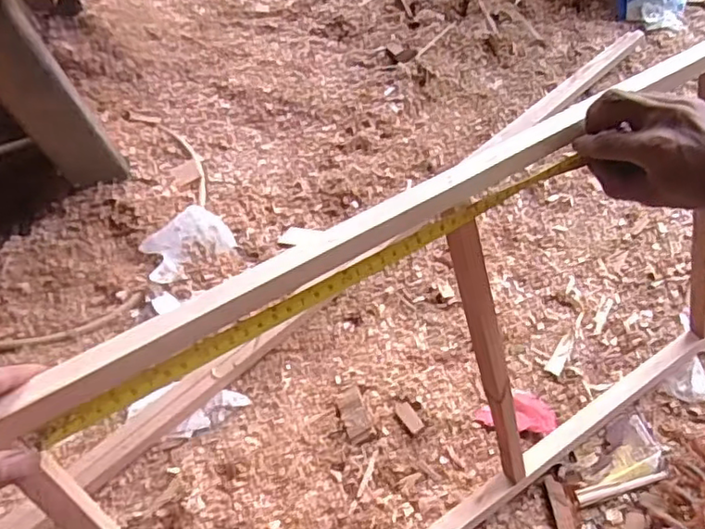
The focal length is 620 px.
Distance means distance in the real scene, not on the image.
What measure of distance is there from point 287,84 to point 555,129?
0.748 metres

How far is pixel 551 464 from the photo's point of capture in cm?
65.0

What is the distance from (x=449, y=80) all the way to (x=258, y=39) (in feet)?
1.250

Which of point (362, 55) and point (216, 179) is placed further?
point (362, 55)

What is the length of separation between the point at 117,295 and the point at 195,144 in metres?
0.282

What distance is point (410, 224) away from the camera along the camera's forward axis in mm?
428

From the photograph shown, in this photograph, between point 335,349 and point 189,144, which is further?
point 189,144

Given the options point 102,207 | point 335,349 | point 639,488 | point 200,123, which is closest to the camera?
point 639,488

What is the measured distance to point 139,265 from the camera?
0.911 metres

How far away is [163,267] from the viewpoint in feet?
2.920

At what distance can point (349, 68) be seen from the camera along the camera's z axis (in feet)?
3.699

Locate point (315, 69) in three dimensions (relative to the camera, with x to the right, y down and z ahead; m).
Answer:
(-0.060, -0.350, 1.135)

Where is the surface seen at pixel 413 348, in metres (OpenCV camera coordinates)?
(0.081, 0.107, 0.781)

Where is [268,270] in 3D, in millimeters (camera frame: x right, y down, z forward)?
(-51, 4, 410)

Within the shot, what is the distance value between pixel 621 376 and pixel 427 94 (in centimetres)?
59.7

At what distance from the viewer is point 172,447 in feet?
2.507

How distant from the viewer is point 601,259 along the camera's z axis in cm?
80.9

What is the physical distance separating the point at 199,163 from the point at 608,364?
0.677 m

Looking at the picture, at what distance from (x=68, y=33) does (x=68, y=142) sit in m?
0.315

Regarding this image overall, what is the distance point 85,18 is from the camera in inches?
43.23

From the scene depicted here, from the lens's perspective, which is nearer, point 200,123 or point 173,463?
point 173,463

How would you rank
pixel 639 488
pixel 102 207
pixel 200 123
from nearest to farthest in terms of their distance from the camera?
1. pixel 639 488
2. pixel 102 207
3. pixel 200 123

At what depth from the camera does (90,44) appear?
3.590ft
